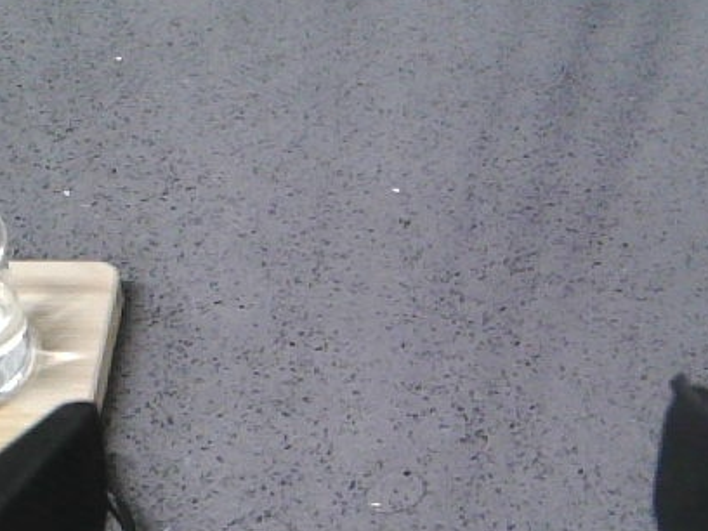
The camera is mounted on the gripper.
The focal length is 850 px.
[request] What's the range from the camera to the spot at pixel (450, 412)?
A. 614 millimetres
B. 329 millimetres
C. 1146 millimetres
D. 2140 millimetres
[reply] B
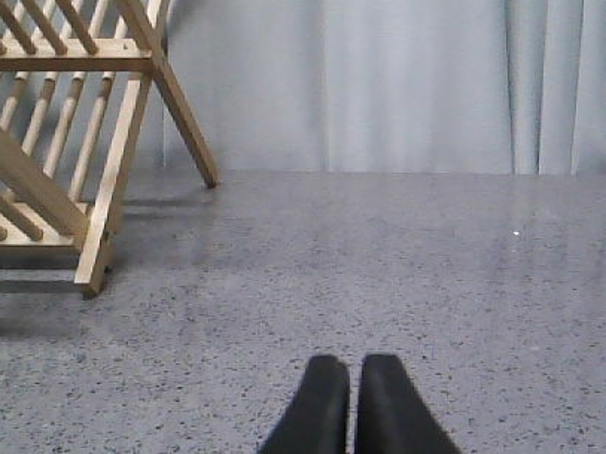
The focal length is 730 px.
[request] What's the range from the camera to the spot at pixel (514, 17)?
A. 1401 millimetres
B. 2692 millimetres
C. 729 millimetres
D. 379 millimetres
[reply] C
